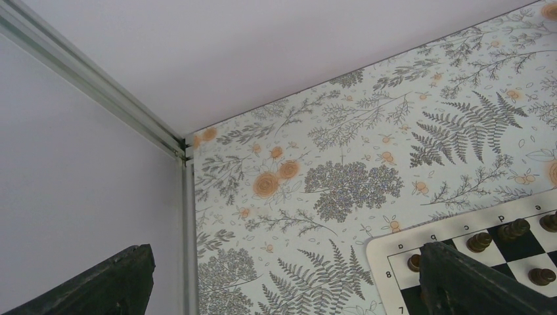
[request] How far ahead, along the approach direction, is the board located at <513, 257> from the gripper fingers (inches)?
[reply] 6.0 in ahead.
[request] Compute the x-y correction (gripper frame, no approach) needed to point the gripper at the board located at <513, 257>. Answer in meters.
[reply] Shift 0.239 m to the right and 0.147 m down.
